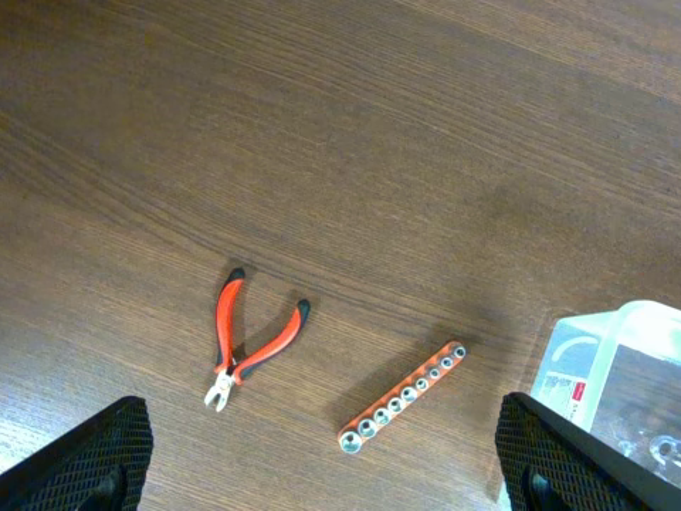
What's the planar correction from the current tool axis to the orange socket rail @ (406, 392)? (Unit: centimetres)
The alignment correction needed for the orange socket rail @ (406, 392) in the end effector's frame is 6.2 centimetres right and 18.2 centimetres down.
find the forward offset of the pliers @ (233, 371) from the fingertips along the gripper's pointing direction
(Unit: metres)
Looking down the gripper's axis, the fingertips are behind the pliers @ (233, 371) by 0.212 metres.
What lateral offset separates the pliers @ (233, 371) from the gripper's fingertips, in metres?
Taken left-right from the claw, the pliers @ (233, 371) is located 0.074 metres left.
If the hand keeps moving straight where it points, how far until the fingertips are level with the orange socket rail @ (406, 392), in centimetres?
The remaining forward travel before the fingers are even with the orange socket rail @ (406, 392) is 20.7 centimetres.
